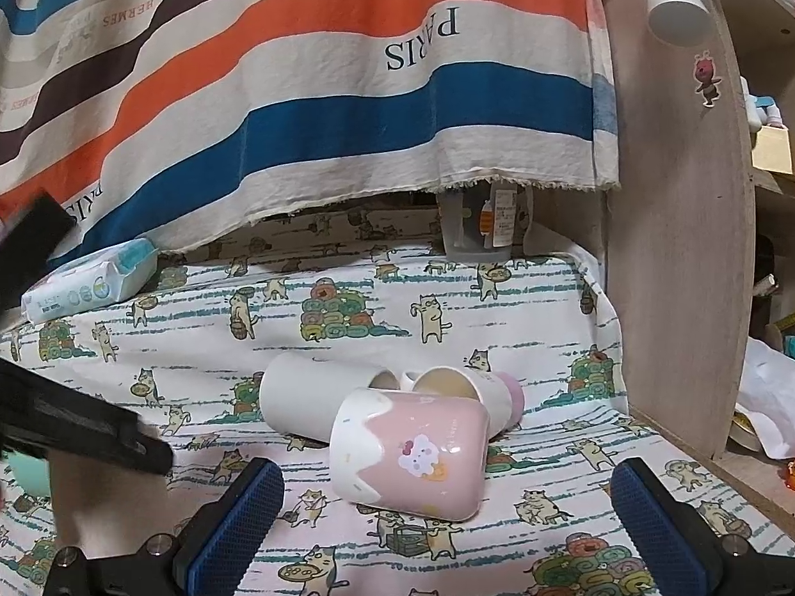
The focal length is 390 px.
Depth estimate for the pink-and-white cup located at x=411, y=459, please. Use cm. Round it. Around 22cm
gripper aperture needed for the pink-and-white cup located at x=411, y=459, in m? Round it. Around 0.09m
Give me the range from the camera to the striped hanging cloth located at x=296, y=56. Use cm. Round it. Around 28cm
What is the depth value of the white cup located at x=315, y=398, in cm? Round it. Around 32cm
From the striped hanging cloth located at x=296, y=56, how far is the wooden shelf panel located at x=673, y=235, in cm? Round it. Around 40cm
